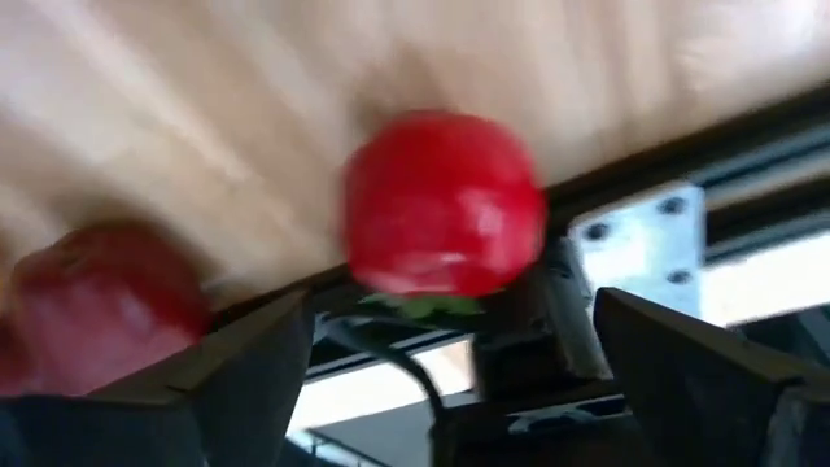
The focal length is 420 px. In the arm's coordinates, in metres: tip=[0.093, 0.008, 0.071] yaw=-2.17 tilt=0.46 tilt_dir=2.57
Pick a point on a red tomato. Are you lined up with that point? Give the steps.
Red tomato: pixel (445, 219)
Where the gripper would land: (446, 129)
Error right in the image ≈ -0.004 m
Error up in the image ≈ 0.007 m (measured in the arm's xy plane; from this camera angle, the point appears below the landing spot)
Image right, in the arm's axes = (cos(yaw), sin(yaw)) = (cos(-2.17), sin(-2.17)) = (-0.564, -0.826)
Image up, in the arm's axes = (-sin(yaw), cos(yaw)) = (0.826, -0.564)
Move = error right · image right + error up · image up = -0.004 · (-0.564, -0.826) + 0.007 · (0.826, -0.564) = (0.008, -0.001) m
Goal = tip + move = (0.093, 0.008) + (0.008, -0.001) = (0.101, 0.007) m
Distance to move = √(0.008² + (-0.001)²) = 0.008 m
Lined up (within 0.02 m)? 0.008 < 0.02, so yes
